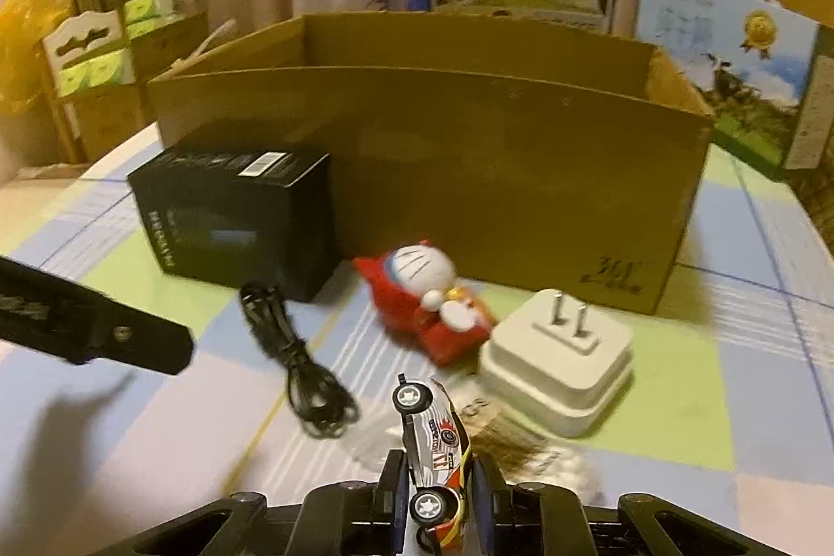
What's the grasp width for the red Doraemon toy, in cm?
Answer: About 4.4 cm, judging by the image.
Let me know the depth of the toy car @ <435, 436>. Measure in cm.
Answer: Depth: 13.6 cm.
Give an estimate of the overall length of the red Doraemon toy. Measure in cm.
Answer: Around 6.3 cm, longest side.
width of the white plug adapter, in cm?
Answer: Just about 6.2 cm.
